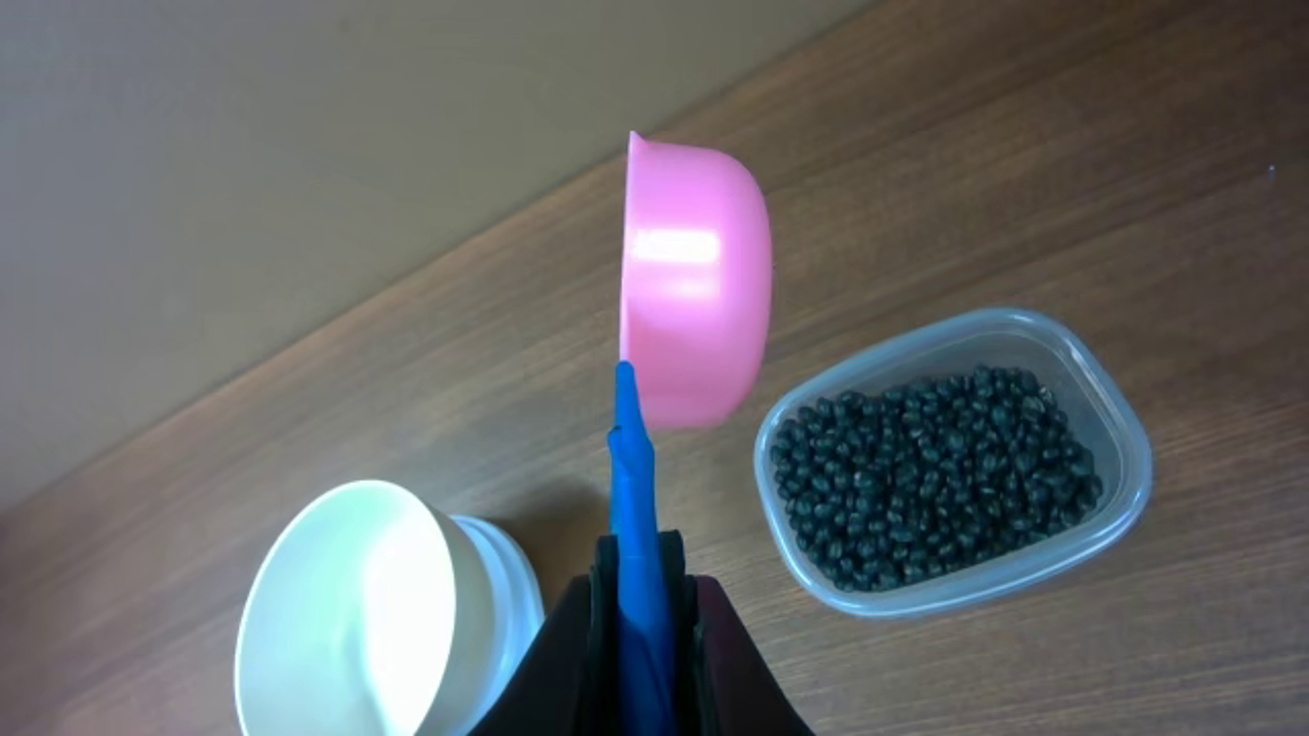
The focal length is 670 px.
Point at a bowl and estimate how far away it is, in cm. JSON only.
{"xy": [1007, 338], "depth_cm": 31.3}
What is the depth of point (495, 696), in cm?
39.3
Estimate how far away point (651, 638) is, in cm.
7.9
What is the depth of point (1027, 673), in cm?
31.5
